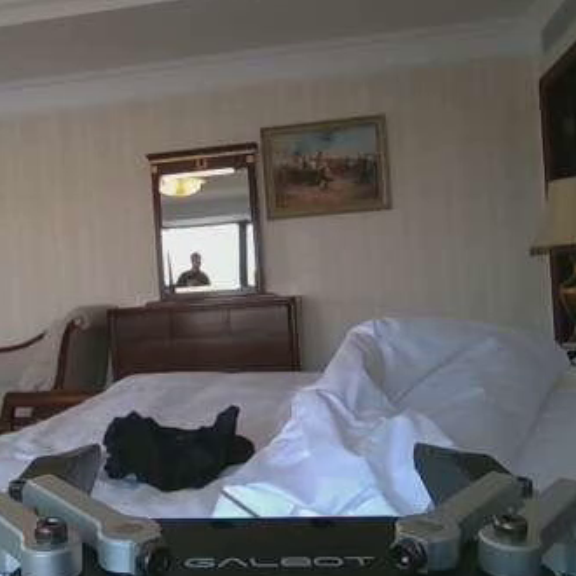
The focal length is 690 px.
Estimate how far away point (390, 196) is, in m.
4.30
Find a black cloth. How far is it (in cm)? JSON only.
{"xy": [170, 458], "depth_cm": 118.1}
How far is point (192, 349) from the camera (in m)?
4.07
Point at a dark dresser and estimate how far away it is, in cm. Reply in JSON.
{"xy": [231, 334], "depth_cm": 402.8}
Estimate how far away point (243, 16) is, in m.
3.82
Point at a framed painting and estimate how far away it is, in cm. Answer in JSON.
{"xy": [325, 168], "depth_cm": 435.7}
